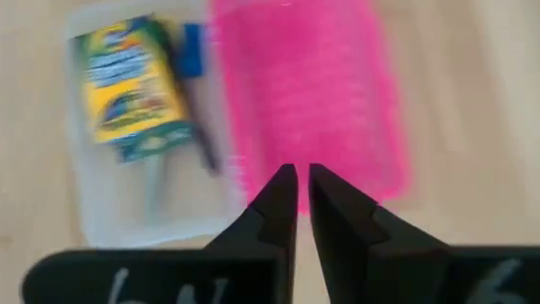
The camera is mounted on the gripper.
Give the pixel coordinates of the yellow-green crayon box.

(131, 85)

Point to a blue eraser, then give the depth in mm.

(192, 51), 301 millimeters

